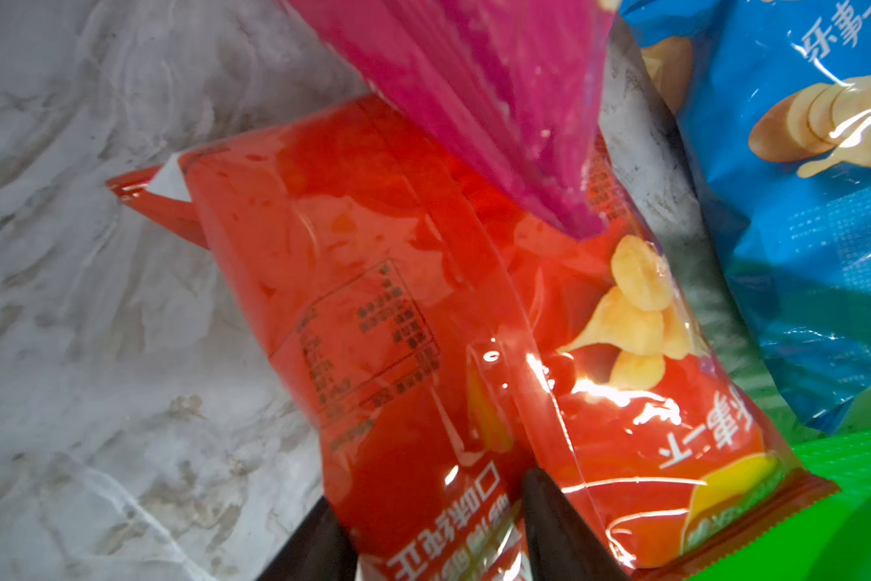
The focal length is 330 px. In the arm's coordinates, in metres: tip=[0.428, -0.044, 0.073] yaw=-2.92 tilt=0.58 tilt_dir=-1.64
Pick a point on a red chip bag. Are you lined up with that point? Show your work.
Red chip bag: pixel (475, 345)
Spot straight below the gripper: (442, 485)
Offset right in the image ≈ 0.004 m
Offset up in the image ≈ 0.038 m
Image right, in the arm's axes = (cos(yaw), sin(yaw)) = (cos(-2.92), sin(-2.92)) = (-0.976, -0.220)
Image up, in the arm's axes = (-sin(yaw), cos(yaw)) = (0.220, -0.976)
Move = offset right × image right + offset up × image up = 0.004 × (-0.976, -0.220) + 0.038 × (0.220, -0.976) = (0.004, -0.038) m
Target = tip + move = (0.428, -0.044) + (0.004, -0.038) = (0.432, -0.082) m
Length of the move = √(0.004² + (-0.038)²) = 0.038 m
Lined up (within 0.02 m)? 0.038 ≥ 0.02, so no
